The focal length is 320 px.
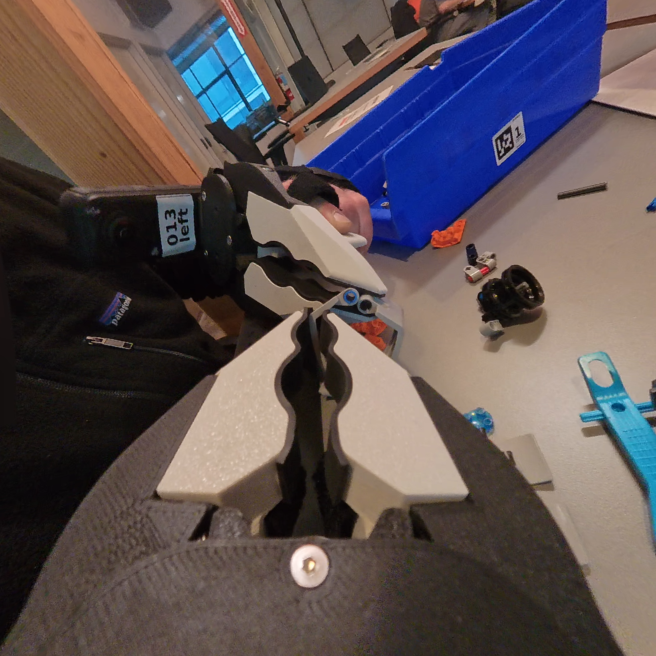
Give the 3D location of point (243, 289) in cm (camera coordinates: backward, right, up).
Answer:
(-21.8, -5.9, 2.6)

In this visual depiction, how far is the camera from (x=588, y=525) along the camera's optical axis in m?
0.132

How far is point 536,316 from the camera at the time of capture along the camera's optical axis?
217mm

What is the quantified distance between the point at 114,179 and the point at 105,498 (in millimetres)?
780

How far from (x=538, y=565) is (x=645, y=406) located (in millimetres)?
140

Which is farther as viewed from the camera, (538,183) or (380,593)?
(538,183)

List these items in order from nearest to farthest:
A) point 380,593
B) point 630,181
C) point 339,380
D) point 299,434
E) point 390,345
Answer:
point 380,593 < point 339,380 < point 390,345 < point 299,434 < point 630,181

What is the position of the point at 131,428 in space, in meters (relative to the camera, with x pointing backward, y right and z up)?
(-0.235, -0.151, -0.077)

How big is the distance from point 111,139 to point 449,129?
0.628m

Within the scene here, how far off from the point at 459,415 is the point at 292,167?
0.220 metres

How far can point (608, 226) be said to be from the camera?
0.789 feet

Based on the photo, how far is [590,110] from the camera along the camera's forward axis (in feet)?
1.207

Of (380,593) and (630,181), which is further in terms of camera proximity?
(630,181)

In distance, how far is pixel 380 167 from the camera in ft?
1.611

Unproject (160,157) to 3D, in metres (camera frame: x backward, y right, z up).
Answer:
(-0.657, -0.343, 0.344)

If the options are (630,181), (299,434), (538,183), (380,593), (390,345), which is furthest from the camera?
(538,183)

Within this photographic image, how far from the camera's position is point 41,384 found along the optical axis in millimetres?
210

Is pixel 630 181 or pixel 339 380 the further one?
pixel 630 181

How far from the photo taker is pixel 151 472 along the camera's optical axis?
0.064 metres

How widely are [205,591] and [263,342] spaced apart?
0.237 feet

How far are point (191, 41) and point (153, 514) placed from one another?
6.812 meters

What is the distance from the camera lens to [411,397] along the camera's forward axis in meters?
0.087

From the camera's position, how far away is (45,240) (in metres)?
0.258
